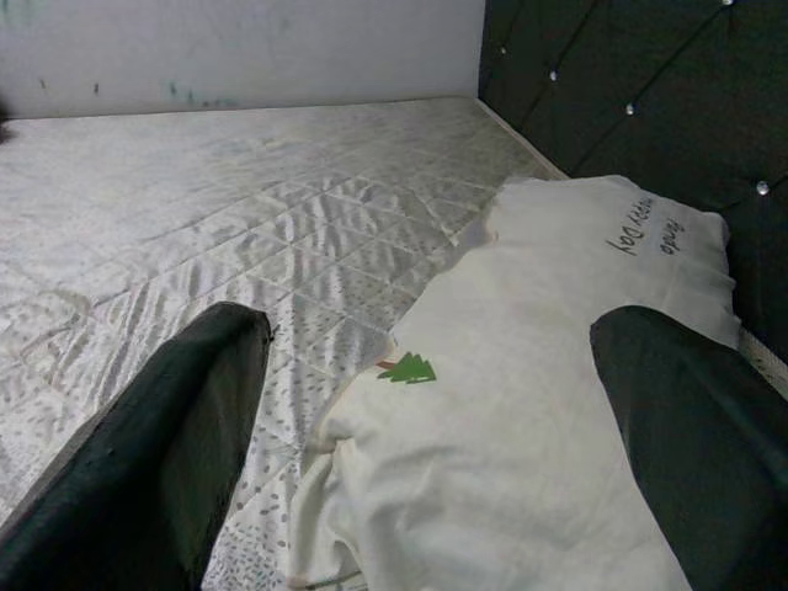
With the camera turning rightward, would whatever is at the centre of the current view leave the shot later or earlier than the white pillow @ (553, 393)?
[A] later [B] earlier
B
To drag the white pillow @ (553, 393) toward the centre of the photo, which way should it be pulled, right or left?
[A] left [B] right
A
